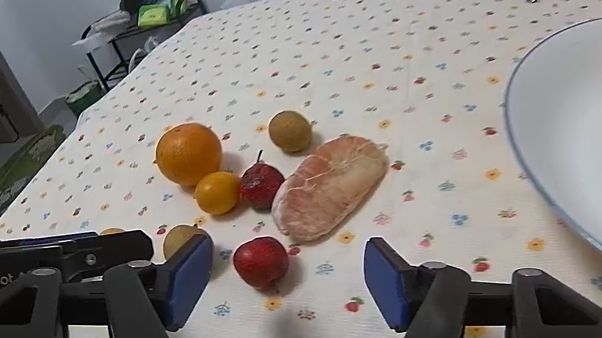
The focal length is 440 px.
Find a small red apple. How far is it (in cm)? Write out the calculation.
Location: (262, 261)
Endpoints: (241, 277), (282, 245)
Apparent size = √((282 − 241)² + (277 − 245)²) = 52 px
Physical size ≈ 2.3 cm
Depth = focal length × physical size ÷ apparent size = 440 × 2.3 ÷ 52 = 19.5 cm
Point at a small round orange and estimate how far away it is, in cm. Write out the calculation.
Location: (216, 192)
Endpoints: (195, 191), (238, 195)
Apparent size = √((238 − 195)² + (195 − 191)²) = 43 px
Physical size ≈ 2.5 cm
Depth = focal length × physical size ÷ apparent size = 440 × 2.5 ÷ 43 = 25.6 cm
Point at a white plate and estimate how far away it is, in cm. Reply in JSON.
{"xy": [581, 91], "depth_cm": 20.6}
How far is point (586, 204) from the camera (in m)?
0.162
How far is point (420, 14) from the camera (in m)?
0.389
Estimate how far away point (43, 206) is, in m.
0.321
